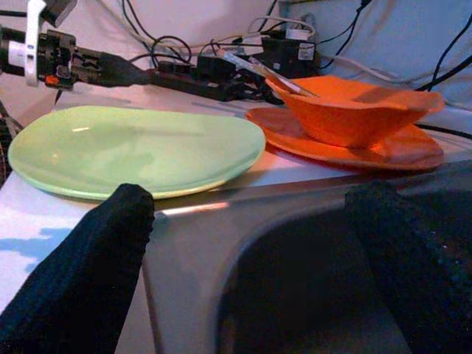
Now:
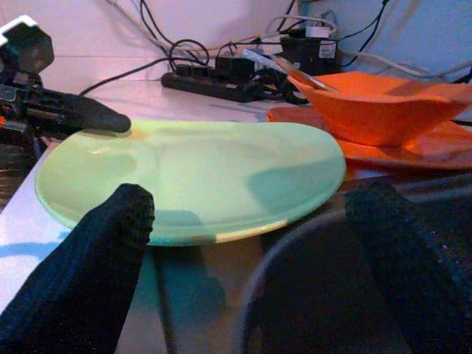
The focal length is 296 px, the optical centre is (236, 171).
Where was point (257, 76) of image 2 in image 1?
[238, 75]
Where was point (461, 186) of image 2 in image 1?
[417, 185]
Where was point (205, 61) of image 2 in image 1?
[187, 58]
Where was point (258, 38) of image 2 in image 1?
[240, 38]
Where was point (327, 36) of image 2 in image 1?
[306, 39]
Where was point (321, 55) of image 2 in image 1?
[300, 57]
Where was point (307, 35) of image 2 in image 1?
[287, 36]
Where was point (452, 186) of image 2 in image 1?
[409, 186]
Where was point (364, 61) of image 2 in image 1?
[340, 64]
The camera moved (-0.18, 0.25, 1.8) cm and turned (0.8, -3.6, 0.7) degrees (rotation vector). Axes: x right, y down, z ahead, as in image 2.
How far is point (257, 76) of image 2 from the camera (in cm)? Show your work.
Same point in image 1: (238, 75)
Lens distortion: small
With the camera's turn undone = (238, 75) rotated by (-0.8, 3.6, -0.7) degrees = (255, 79)
Shift in y = 79 - 76 = 3 px, too small to triangulate
Depth ~ 58.7 cm
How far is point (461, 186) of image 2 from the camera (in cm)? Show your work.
Same point in image 1: (417, 185)
Lens distortion: small
With the camera's turn undone = (417, 185) rotated by (-0.8, 3.6, -0.7) degrees = (444, 187)
Shift in x = 444 - 461 = -17 px
Pixels from centre = 444 - 236 = 208 px
Depth = (focal length * move right - pixels from centre * move ahead) / shift = (296 * (-0.18) - 208 * 1.8) / (-17) = (-53.28 - 374.4) / (-17) = -427.68 / (-17) = 25.2 cm
